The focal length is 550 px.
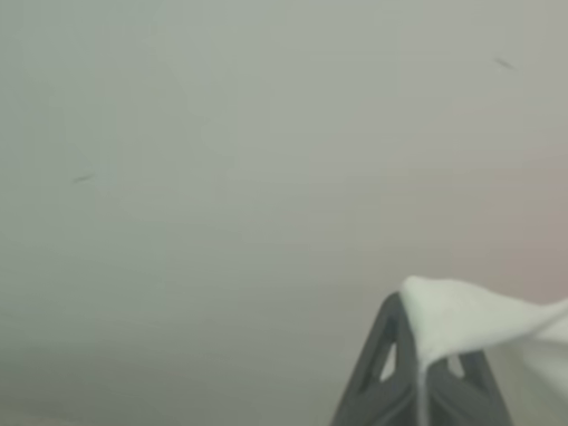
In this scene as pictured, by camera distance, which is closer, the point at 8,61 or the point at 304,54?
the point at 304,54

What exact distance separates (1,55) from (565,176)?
12.18 inches

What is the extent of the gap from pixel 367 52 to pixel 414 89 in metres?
0.03

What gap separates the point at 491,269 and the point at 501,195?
50mm

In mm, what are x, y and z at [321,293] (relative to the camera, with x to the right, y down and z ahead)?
(24, 52, 359)

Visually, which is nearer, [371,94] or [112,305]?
[371,94]

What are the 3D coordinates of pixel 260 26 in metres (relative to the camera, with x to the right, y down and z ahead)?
(-0.010, -0.094, 0.300)

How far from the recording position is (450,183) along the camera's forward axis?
1.004 feet

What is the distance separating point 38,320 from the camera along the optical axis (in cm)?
40.5

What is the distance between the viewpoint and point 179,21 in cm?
31.0

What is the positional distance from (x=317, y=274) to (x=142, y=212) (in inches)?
4.31

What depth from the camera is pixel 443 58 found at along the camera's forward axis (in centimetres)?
28.0

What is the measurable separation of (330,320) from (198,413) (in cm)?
11.2

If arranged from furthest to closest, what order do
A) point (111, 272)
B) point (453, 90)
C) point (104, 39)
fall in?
point (111, 272) > point (104, 39) > point (453, 90)

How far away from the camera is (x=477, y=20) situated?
26.8 centimetres

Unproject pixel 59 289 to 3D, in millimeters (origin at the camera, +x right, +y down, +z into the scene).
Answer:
(-143, 52, 411)

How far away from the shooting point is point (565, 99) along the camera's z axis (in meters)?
0.27

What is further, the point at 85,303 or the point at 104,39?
the point at 85,303

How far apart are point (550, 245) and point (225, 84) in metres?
0.20

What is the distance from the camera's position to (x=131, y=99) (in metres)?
0.34

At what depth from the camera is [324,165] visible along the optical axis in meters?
0.32

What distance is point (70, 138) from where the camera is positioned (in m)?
0.36

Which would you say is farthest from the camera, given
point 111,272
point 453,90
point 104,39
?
point 111,272
